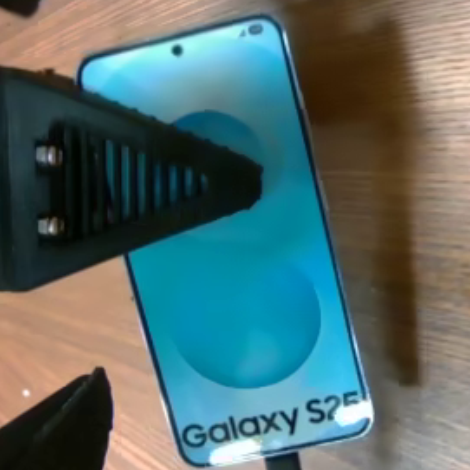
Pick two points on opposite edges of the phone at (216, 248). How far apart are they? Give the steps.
True size ≈ 6.8 cm
Edges: (127, 271), (325, 220)
Apparent size = √((325 − 127)² + (271 − 220)²) = 204 px
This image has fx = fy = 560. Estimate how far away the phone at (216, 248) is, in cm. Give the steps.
Distance = focal length × true size ÷ apparent size = 560 × 6.8 ÷ 204 = 18.7 cm
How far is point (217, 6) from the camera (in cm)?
25.7
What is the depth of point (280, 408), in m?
0.188
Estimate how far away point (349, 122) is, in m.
0.212
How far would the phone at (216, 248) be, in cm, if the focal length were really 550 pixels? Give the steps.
Distance = focal length × true size ÷ apparent size = 550 × 6.8 ÷ 204 = 18.3 cm
